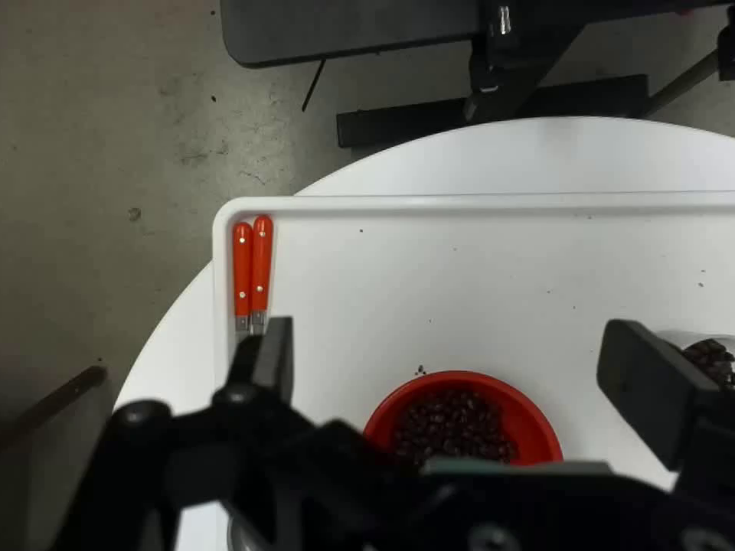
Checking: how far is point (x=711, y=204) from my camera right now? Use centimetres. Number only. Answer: 47.6
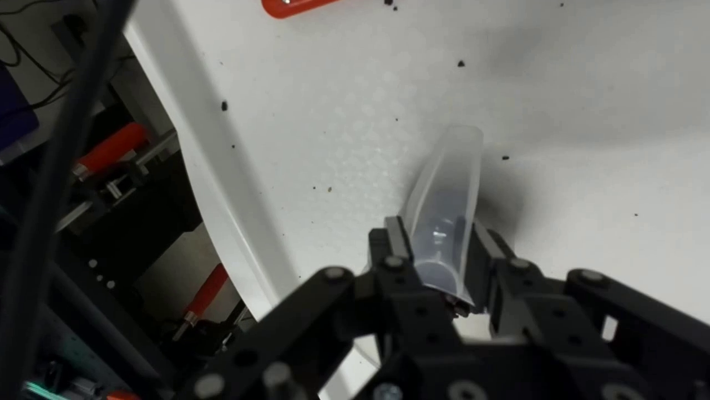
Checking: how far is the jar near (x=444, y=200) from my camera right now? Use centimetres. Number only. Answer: 16.8
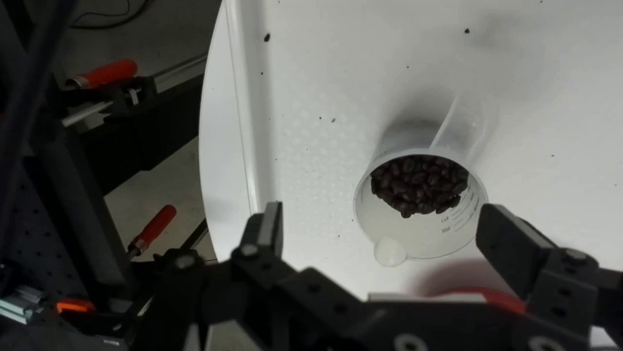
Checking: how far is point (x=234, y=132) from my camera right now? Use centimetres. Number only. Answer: 34.5
